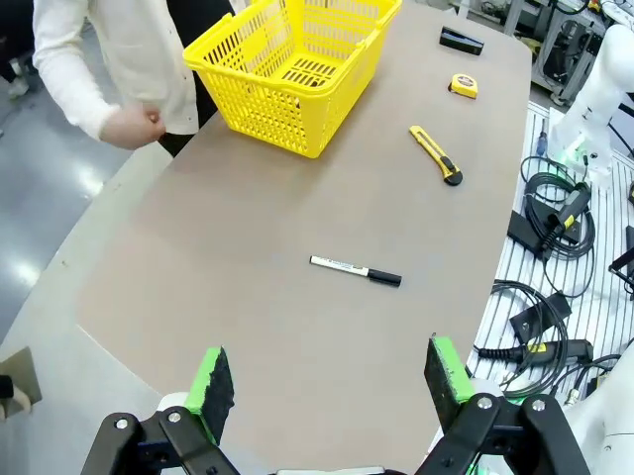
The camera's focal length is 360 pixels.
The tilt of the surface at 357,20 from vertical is 13°.
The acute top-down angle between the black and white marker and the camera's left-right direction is 18°.
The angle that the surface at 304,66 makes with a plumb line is 88°.
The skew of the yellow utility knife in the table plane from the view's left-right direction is 65°.
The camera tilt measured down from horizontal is 63°.
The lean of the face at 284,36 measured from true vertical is 7°.
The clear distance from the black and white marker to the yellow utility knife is 20.0 centimeters.
